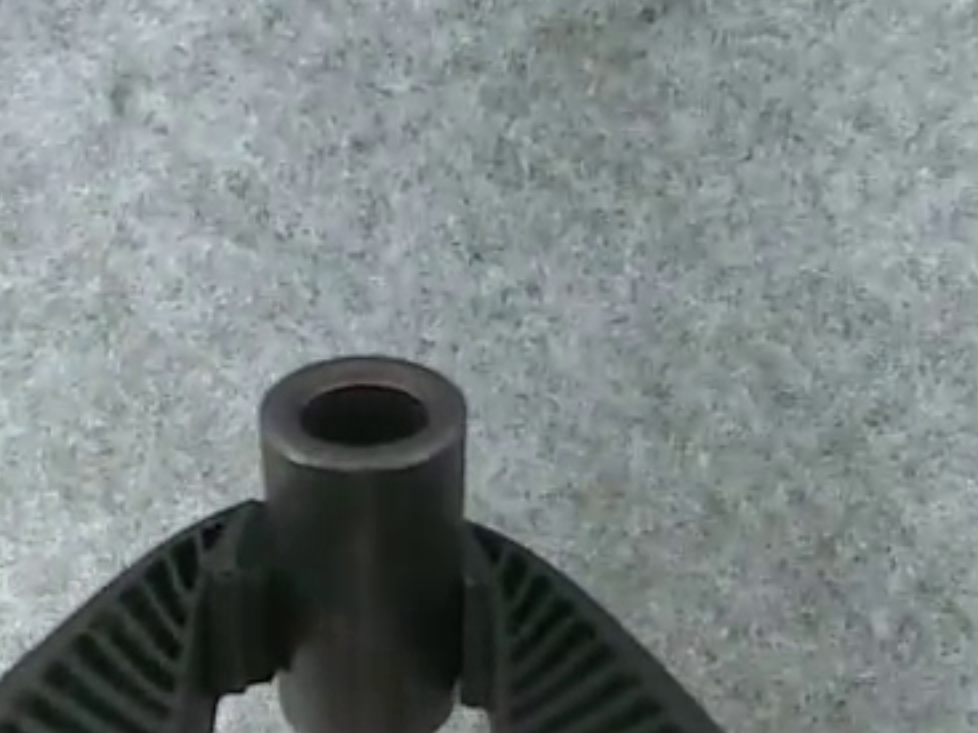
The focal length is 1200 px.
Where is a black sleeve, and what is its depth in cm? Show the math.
Location: (361, 515)
Opposite edges: (273, 556), (462, 552)
Apparent size = sqrt((462 - 273)^2 + (556 - 552)^2) = 189 px
Physical size: about 1.9 cm
Depth = focal length * physical size / apparent size = 1200 * 1.9 / 189 = 12.1 cm
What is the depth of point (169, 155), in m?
0.250
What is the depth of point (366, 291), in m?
0.242
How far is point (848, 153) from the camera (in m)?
0.228
